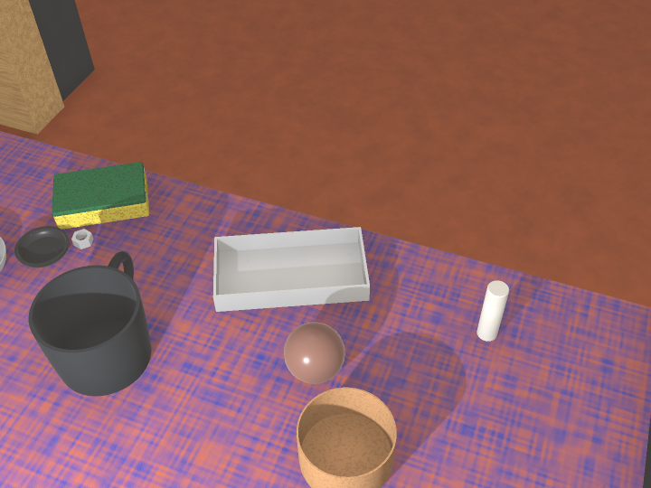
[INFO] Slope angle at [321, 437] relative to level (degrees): 0 degrees
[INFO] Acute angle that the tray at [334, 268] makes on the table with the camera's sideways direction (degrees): 5 degrees
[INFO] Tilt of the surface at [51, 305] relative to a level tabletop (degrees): 88 degrees
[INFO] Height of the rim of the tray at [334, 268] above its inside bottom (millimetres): 21 mm
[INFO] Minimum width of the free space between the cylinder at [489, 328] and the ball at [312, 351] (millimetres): 137 mm
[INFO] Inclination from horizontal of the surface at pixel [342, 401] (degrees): 90 degrees
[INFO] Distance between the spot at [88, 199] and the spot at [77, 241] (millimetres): 52 mm
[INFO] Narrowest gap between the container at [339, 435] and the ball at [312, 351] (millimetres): 24 mm
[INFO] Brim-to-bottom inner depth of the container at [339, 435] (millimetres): 42 mm
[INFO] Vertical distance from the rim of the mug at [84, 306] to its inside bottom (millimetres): 76 mm
